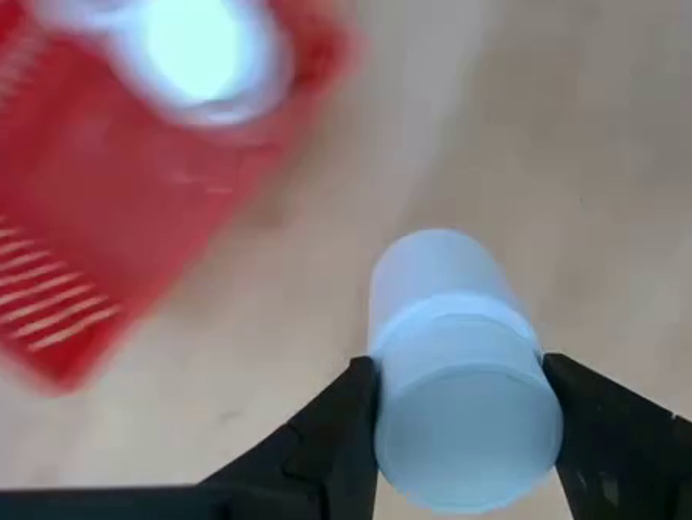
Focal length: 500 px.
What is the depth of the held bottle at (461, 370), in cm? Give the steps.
Real size ≈ 2.9 cm
Edges: (381, 376), (540, 365)
Apparent size = √((540 - 381)² + (376 - 365)²) = 159 px
Depth = focal length · real size / apparent size = 500 · 2.9 / 159 = 9.1 cm
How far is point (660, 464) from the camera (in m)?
0.062
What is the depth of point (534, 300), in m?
0.230
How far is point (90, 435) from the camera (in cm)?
21.6
